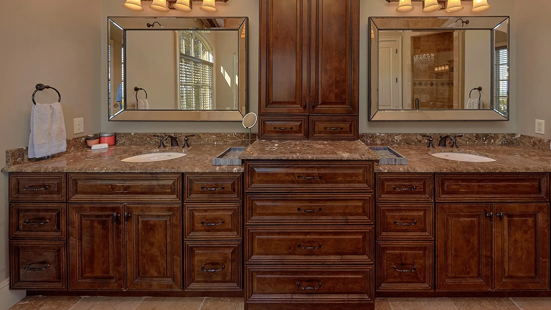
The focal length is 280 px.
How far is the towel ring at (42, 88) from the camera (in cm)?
185.2
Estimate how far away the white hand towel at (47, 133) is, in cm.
181.6
